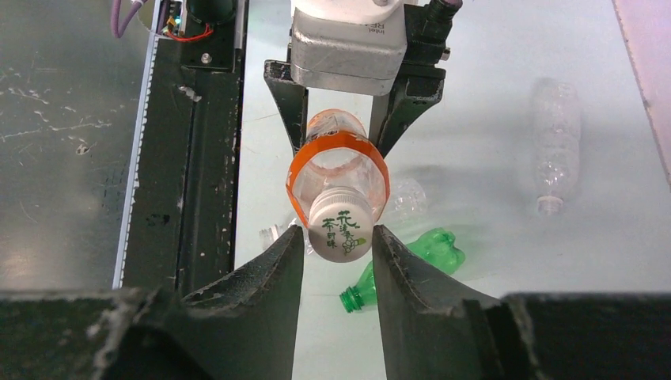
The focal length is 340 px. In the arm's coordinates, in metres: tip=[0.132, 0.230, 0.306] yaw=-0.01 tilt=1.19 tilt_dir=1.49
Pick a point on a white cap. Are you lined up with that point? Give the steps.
White cap: at (341, 222)
Where the gripper would land if lowered vertically: (336, 231)
Error right in the image ≈ 0.001 m
Error up in the image ≈ 0.003 m
Image right, in the arm's axes = (cos(yaw), sin(yaw)) = (cos(-0.01), sin(-0.01)) = (1.000, -0.010)
Image up, in the arm's axes = (-sin(yaw), cos(yaw)) = (0.010, 1.000)
Move = error right × image right + error up × image up = 0.001 × (1.000, -0.010) + 0.003 × (0.010, 1.000) = (0.001, 0.003) m
New position = tip + move = (0.132, 0.230) + (0.001, 0.003) = (0.133, 0.233) m
Distance to move = √(0.001² + 0.003²) = 0.003 m
Lined up (within 0.02 m)? 0.003 < 0.02, so yes
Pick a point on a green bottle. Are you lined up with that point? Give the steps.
Green bottle: at (432, 247)
Where the gripper would land if lowered vertically: (336, 231)
Error right in the image ≈ 0.156 m
Error up in the image ≈ 0.030 m, after correcting for the viewing angle (in raw pixels, the point is below the landing spot)
Image right, in the arm's axes = (cos(yaw), sin(yaw)) = (cos(-0.01), sin(-0.01)) = (1.000, -0.010)
Image up, in the arm's axes = (-sin(yaw), cos(yaw)) = (0.010, 1.000)
Move = error right × image right + error up × image up = 0.156 × (1.000, -0.010) + 0.030 × (0.010, 1.000) = (0.156, 0.028) m
New position = tip + move = (0.132, 0.230) + (0.156, 0.028) = (0.288, 0.258) m
Distance to move = √(0.156² + 0.028²) = 0.158 m
Lined up (within 0.02 m)? 0.158 ≥ 0.02, so no
